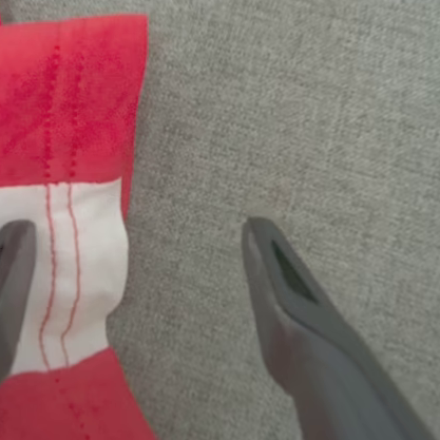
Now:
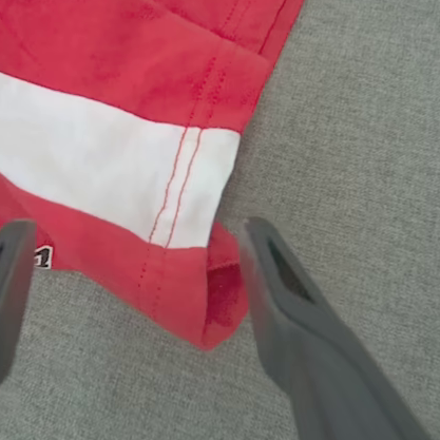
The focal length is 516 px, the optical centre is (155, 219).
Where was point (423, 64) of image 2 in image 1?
out of view
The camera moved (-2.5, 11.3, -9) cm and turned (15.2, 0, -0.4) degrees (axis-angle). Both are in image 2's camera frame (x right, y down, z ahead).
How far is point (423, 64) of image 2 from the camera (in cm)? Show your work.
Same point in image 1: out of view, so can't triangulate
Estimated depth ≈ 19.3 cm
